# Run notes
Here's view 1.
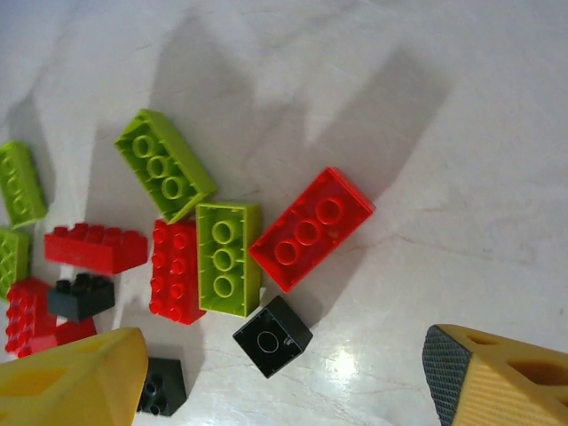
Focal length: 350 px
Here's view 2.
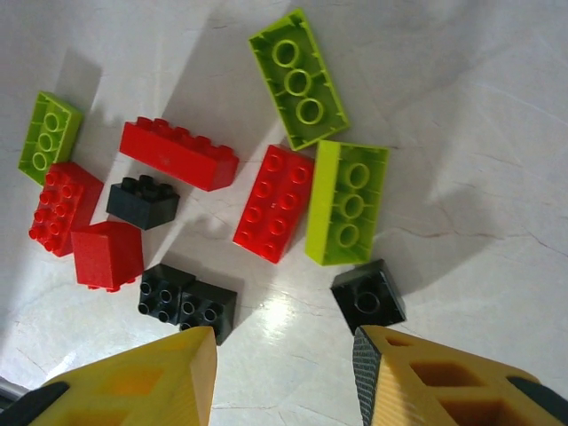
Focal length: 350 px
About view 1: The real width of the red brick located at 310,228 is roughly 32 mm.
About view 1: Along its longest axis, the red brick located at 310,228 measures 66 mm.
